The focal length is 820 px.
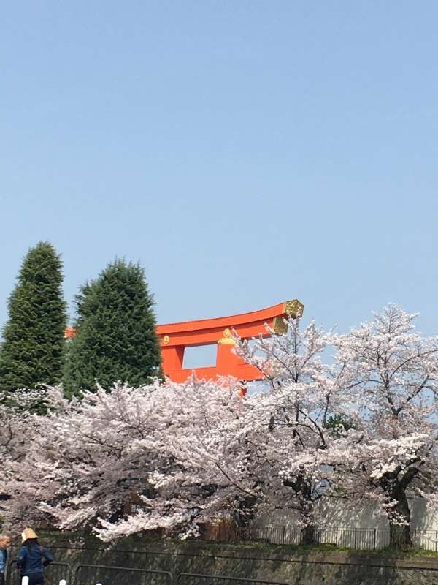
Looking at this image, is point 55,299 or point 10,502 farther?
point 55,299

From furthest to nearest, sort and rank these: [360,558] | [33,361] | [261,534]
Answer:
1. [33,361]
2. [261,534]
3. [360,558]

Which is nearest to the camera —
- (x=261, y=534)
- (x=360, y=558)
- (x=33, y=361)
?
(x=360, y=558)

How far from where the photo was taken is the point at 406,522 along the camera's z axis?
2025 cm

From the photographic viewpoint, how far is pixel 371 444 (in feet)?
65.1

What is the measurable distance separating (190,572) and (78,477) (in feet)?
15.2

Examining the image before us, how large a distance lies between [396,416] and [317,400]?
2017mm

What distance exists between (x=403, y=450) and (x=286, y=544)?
5.76m

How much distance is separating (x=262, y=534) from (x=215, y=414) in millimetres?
3934

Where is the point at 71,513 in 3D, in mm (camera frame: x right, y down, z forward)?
(-4393, 6595, 24391)

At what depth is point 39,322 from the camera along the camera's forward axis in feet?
129

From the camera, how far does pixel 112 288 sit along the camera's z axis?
32969 millimetres

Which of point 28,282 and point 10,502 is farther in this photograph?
point 28,282

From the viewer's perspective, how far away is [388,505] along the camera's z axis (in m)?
19.4

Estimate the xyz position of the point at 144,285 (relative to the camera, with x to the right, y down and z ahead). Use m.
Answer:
(-3.03, -0.28, 33.44)

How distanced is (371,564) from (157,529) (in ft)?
26.6

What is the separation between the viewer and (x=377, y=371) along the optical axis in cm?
2103

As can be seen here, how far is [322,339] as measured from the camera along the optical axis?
2147 cm

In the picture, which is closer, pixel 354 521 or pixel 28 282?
pixel 354 521

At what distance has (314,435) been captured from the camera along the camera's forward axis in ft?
71.7

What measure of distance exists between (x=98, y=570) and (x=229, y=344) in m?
17.3

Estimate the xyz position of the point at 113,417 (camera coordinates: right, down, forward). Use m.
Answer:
(-2.98, 3.54, 23.06)

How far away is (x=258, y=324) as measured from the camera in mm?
39219
